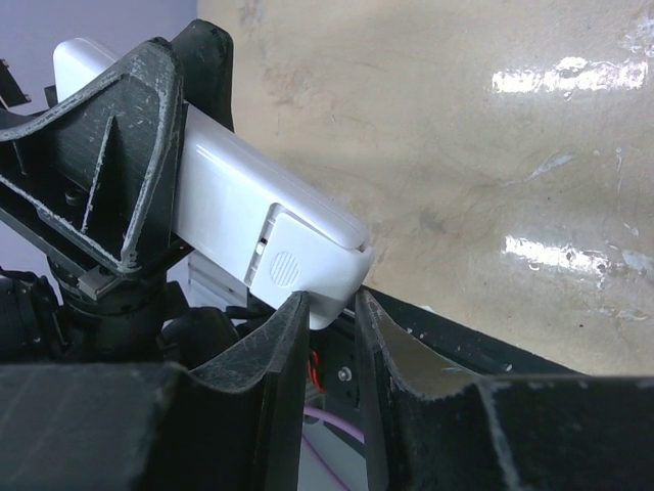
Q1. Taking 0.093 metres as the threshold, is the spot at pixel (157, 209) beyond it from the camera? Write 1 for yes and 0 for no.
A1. 1

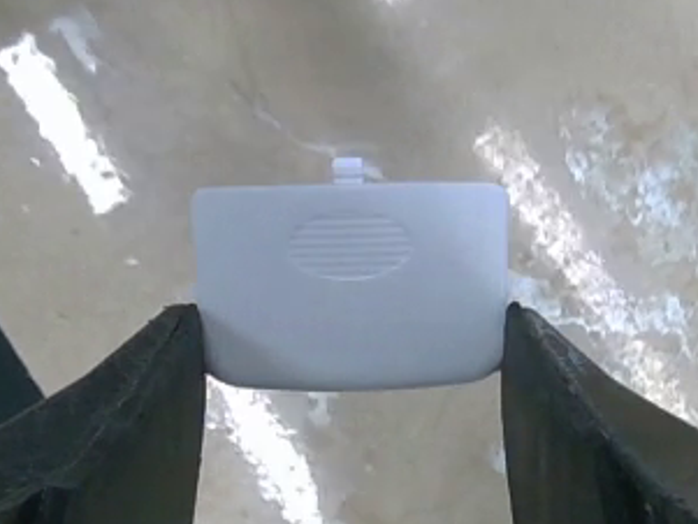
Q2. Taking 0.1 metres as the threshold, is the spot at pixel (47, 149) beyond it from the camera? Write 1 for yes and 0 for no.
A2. 1

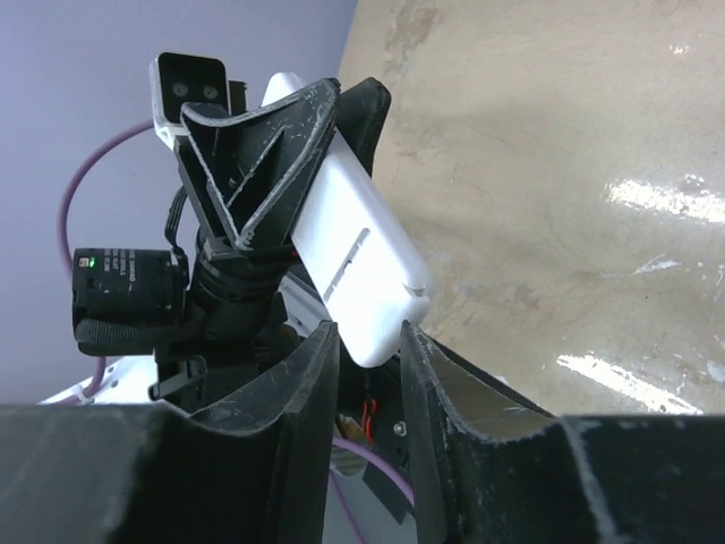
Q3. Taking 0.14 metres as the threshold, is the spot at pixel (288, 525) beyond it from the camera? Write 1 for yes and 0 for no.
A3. 0

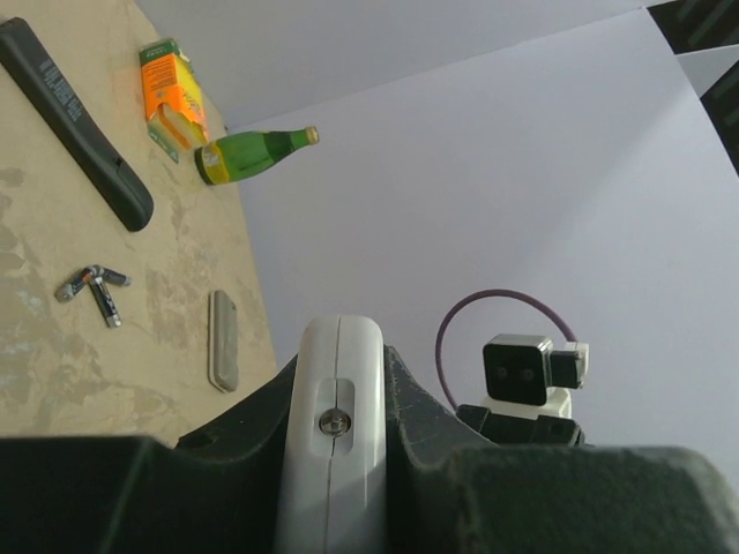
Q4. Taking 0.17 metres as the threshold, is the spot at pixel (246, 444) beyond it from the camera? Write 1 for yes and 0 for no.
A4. 0

